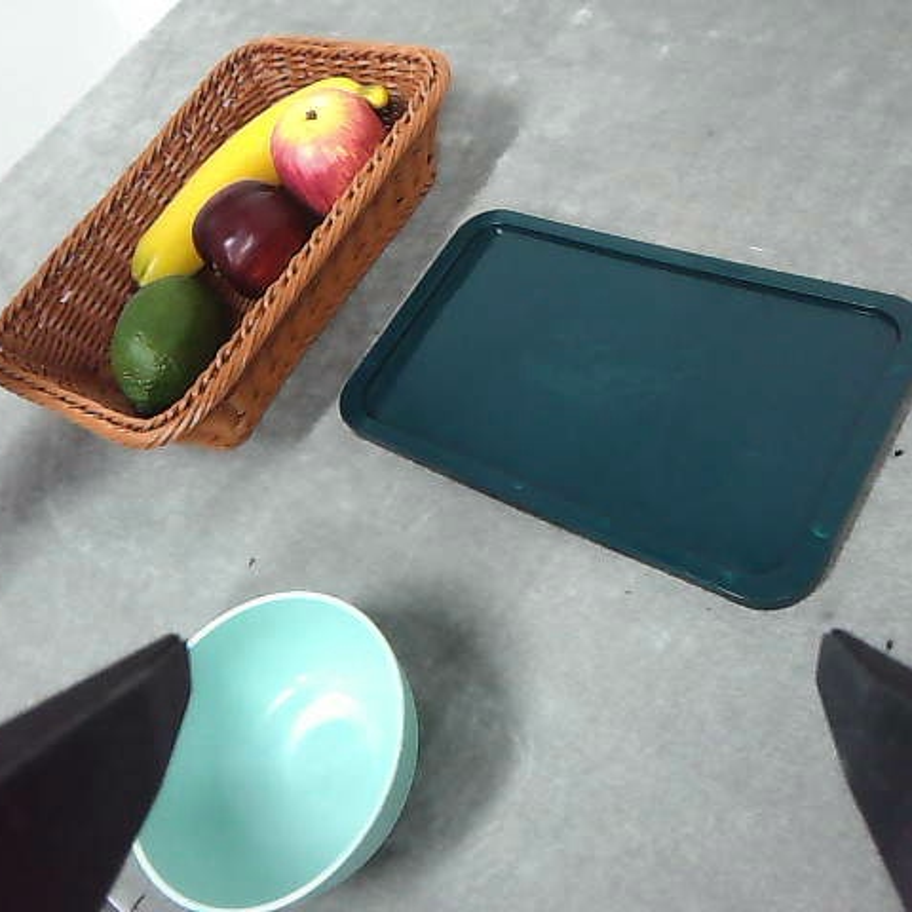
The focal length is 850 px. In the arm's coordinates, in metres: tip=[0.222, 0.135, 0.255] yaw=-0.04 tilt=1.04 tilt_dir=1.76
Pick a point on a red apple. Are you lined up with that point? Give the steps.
Red apple: at (325, 137)
Spot straight below the gripper: (733, 906)
Offset right in the image ~ -0.156 m
Offset up in the image ~ 0.379 m
Image right, in the arm's axes = (cos(yaw), sin(yaw)) = (cos(-0.04), sin(-0.04)) = (0.999, -0.040)
Image up, in the arm's axes = (-sin(yaw), cos(yaw)) = (0.040, 0.999)
Move = offset right * image right + offset up * image up = -0.156 * (0.999, -0.040) + 0.379 * (0.040, 0.999) = (-0.141, 0.385) m
Target = tip + move = (0.222, 0.135) + (-0.141, 0.385) = (0.081, 0.520) m
Length of the move = sqrt((-0.141)**2 + 0.385**2) = 0.410 m
Lined up (within 0.02 m)? 0.410 >= 0.02, so no
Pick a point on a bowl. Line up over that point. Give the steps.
Bowl: at (287, 779)
Spot straight below the gripper: (733, 906)
Offset right in the image ~ -0.179 m
Offset up in the image ~ 0.054 m
Image right, in the arm's axes = (cos(yaw), sin(yaw)) = (cos(-0.04), sin(-0.04)) = (0.999, -0.040)
Image up, in the arm's axes = (-sin(yaw), cos(yaw)) = (0.040, 0.999)
Move = offset right * image right + offset up * image up = -0.179 * (0.999, -0.040) + 0.054 * (0.040, 0.999) = (-0.177, 0.061) m
Target = tip + move = (0.222, 0.135) + (-0.177, 0.061) = (0.045, 0.196) m
Length of the move = sqrt((-0.177)**2 + 0.061**2) = 0.187 m
Lined up to begin with (within 0.02 m)? 0.187 >= 0.02, so no
